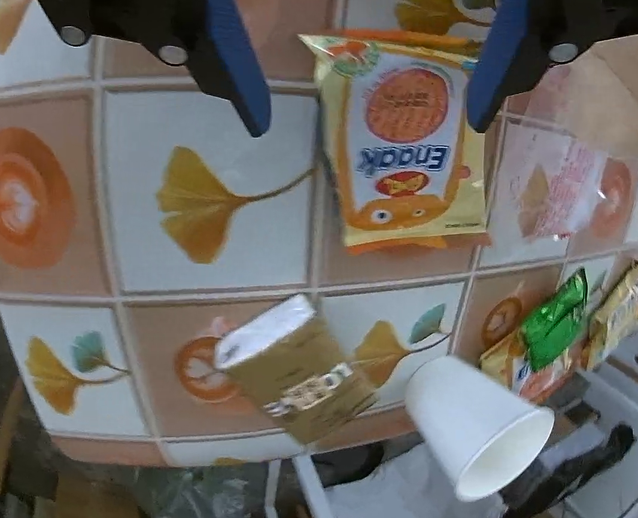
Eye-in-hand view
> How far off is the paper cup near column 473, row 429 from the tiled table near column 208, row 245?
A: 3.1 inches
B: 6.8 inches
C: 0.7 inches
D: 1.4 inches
B
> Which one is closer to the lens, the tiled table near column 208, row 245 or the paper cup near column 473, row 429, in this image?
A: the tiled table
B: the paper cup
A
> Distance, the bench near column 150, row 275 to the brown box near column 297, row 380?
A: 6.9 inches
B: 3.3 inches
B
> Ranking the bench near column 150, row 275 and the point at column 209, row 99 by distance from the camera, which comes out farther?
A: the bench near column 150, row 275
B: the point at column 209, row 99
A
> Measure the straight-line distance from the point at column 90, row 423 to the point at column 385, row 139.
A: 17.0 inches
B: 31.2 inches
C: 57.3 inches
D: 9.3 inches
D
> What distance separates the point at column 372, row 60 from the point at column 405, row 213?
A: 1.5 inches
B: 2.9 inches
B
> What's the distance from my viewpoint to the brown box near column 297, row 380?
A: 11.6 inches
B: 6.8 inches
B
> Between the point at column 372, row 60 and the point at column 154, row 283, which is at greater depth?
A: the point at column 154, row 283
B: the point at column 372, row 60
A
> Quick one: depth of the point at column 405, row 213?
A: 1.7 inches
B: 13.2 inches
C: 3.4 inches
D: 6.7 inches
D
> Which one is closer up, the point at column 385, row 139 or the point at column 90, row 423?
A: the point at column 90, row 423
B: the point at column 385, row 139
B
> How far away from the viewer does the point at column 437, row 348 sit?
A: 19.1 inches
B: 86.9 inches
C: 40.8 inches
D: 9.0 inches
D
